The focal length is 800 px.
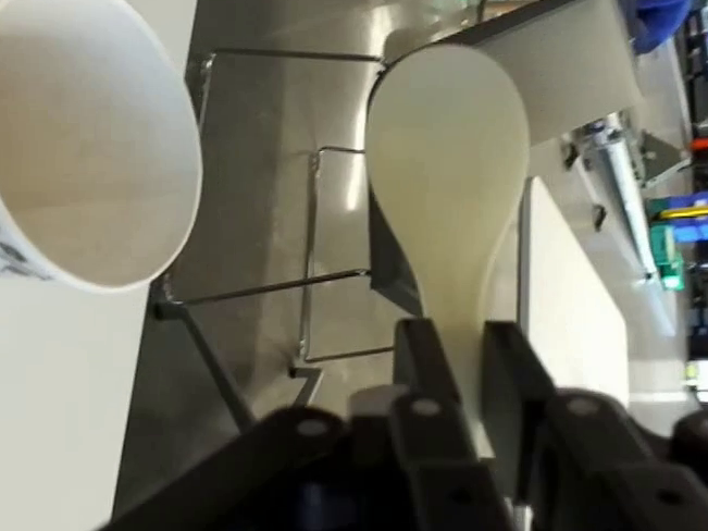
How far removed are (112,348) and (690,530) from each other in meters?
0.324

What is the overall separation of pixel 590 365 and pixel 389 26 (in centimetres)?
155.4

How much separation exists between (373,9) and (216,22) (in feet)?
2.797

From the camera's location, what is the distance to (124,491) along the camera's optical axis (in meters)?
1.324

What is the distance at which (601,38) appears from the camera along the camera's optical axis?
1.389 m

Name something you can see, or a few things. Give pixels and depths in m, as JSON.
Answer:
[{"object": "whitish plastic spoon", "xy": [445, 148], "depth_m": 0.186}]

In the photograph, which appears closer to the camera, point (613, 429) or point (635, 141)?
point (613, 429)

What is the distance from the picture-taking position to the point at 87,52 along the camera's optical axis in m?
0.248

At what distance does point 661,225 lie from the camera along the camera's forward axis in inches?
215.33

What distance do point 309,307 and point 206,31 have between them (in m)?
0.670

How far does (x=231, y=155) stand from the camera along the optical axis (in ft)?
5.570

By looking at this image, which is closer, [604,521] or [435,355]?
[604,521]

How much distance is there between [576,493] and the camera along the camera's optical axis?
0.367ft

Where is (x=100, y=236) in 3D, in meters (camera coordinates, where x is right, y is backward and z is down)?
(-0.083, -0.257, -0.009)

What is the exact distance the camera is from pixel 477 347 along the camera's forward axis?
17.0cm

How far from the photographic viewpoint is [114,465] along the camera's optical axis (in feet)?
1.223

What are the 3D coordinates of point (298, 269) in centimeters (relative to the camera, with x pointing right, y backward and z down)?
(-13.5, -190.8, 1.0)

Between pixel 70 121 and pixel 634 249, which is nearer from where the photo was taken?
pixel 70 121
